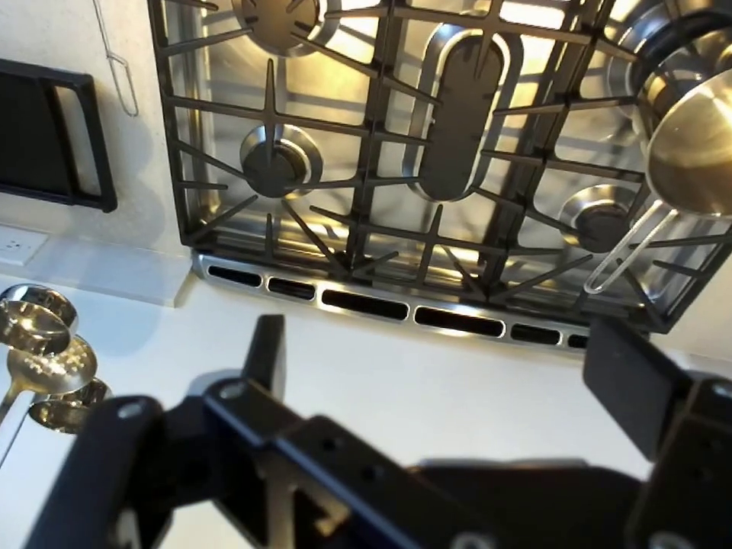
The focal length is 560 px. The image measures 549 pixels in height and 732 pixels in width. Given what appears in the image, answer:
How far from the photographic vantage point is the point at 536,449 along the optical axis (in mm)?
871

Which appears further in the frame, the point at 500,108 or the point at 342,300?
the point at 342,300

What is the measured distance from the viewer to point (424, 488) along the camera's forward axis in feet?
0.266

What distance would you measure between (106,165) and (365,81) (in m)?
0.407

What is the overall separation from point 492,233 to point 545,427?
316mm

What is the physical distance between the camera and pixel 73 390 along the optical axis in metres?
0.504

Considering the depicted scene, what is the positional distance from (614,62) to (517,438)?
54.1 cm

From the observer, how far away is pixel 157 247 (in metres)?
0.964

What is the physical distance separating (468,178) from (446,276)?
0.194m

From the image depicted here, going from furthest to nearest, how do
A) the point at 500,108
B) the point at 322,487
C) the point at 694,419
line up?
the point at 500,108 → the point at 694,419 → the point at 322,487

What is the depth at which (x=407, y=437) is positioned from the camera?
2.769ft

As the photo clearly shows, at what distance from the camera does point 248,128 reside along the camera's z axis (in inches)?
30.84

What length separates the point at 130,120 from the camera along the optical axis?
0.778 metres

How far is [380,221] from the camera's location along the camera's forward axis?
88.0 centimetres

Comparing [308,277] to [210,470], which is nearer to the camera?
[210,470]

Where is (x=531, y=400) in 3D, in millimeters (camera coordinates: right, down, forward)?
(265, 204, 924)

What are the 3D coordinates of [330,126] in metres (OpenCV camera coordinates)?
(-0.047, -0.195, 0.732)

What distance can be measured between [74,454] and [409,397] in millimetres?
820

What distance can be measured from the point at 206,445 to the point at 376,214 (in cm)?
77.2

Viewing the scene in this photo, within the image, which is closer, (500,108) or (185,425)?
(185,425)

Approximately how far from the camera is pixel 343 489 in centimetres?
8.2

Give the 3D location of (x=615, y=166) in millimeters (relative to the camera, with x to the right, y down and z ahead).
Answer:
(333, -145, 778)

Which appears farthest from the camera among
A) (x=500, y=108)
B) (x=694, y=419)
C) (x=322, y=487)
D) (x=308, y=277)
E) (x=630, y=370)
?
(x=308, y=277)
